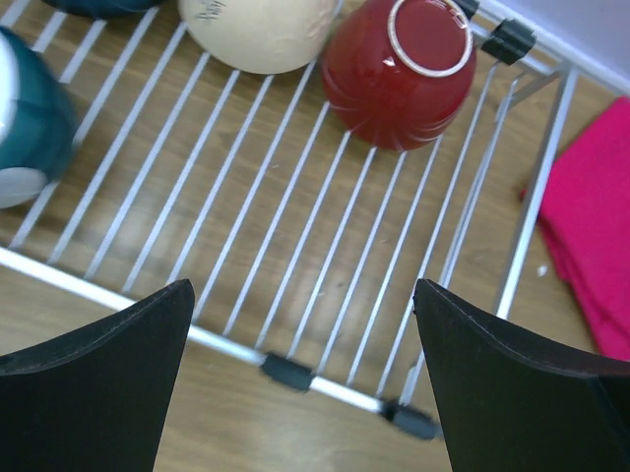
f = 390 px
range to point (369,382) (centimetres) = 32.4
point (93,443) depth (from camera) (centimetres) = 8.4
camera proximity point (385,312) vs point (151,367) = point (151,367)
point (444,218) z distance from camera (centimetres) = 35.8
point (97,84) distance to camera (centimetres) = 30.0
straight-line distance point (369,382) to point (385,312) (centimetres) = 6.0
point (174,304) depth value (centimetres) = 13.1
